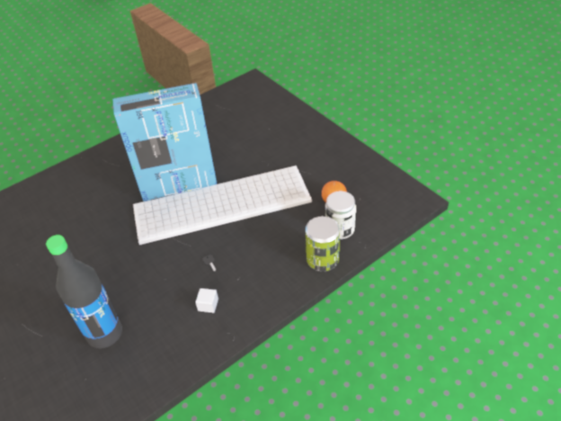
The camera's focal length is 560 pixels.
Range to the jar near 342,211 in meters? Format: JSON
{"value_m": 1.27}

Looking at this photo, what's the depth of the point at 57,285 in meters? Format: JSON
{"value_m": 1.04}

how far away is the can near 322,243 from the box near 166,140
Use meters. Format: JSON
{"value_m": 0.45}

